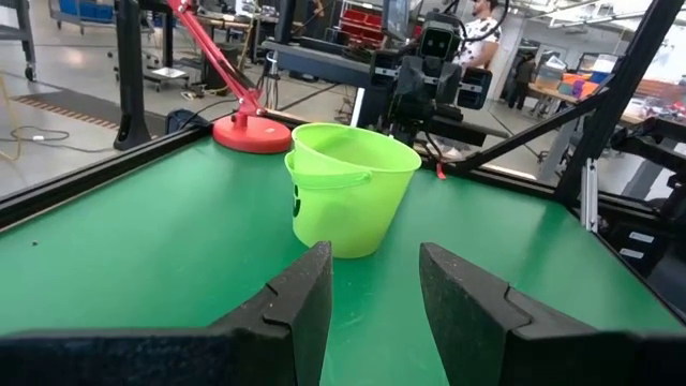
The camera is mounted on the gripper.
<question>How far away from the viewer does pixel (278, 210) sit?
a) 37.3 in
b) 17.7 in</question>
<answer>b</answer>
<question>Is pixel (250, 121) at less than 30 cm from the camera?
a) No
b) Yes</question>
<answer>a</answer>
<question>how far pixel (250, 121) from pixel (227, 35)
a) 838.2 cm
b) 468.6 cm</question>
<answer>b</answer>
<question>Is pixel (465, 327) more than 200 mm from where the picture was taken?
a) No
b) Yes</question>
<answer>a</answer>
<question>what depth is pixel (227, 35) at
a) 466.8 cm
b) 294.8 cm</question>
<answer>a</answer>
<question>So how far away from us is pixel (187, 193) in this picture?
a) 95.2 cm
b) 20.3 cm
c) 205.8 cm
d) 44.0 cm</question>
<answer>d</answer>
